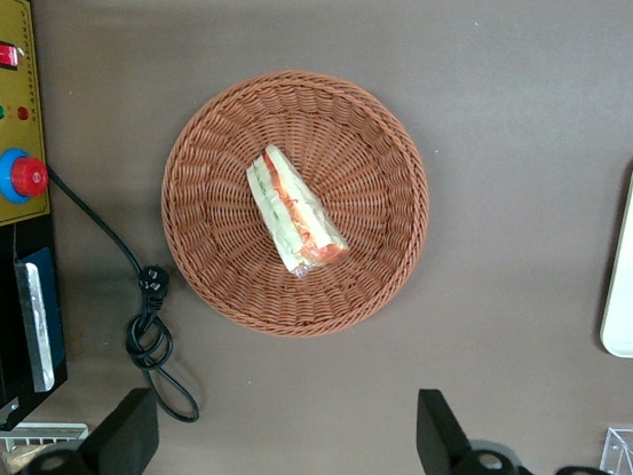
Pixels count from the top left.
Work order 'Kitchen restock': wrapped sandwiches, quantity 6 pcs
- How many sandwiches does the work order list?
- 6 pcs
- What's the length of the vector from the basket at (218, 283) to the spot at (357, 384)? Measure in inches.
- Close to 9.2 inches.
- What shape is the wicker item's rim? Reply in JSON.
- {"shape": "round"}
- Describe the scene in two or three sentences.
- A wrapped sandwich lies in a round woven basket on a grey surface. To the left is a yellow and black device with a red button, next to a coiled black cable. Dark gripper fingers show at the bottom edge, and part of a white object is at the right.
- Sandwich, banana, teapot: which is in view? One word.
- Sandwich
- How far is the basket at (218, 283) from where the picture was taken? Measure in inches.
- Its depth is about 20.9 inches.
